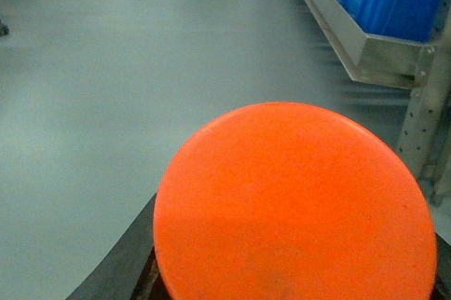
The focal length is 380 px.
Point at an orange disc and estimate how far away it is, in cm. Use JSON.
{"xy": [295, 214], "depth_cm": 6.2}
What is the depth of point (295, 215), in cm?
6.2
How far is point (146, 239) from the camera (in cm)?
7.0
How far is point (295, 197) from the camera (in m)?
0.063
